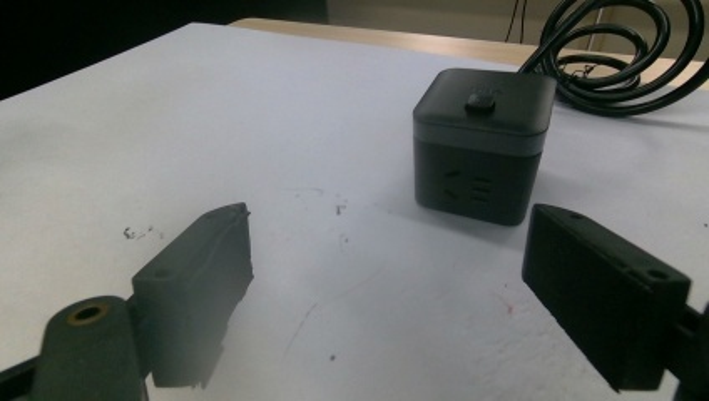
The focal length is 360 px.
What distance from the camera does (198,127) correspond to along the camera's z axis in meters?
0.308

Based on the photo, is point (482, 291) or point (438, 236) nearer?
point (482, 291)

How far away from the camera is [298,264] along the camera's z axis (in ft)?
0.608

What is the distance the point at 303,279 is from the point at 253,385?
51 millimetres

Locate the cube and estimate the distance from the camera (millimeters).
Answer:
[484,142], 160 millimeters

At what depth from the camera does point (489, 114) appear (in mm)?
163

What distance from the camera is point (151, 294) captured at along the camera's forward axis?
0.066m

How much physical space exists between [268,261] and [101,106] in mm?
309

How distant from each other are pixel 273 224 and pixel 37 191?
197 millimetres

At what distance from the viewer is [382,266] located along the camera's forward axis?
177mm

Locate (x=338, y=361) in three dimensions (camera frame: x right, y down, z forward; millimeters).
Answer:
(-6, 65, 145)

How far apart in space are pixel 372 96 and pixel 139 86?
0.270 m

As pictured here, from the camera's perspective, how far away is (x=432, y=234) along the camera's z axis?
0.617 feet

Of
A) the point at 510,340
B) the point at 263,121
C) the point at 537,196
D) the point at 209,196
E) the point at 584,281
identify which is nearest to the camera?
the point at 584,281

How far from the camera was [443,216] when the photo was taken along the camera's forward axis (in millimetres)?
197

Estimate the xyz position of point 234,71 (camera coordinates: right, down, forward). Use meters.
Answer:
(-0.129, -0.140, 0.394)

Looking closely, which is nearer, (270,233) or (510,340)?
(510,340)

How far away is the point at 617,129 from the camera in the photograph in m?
0.237
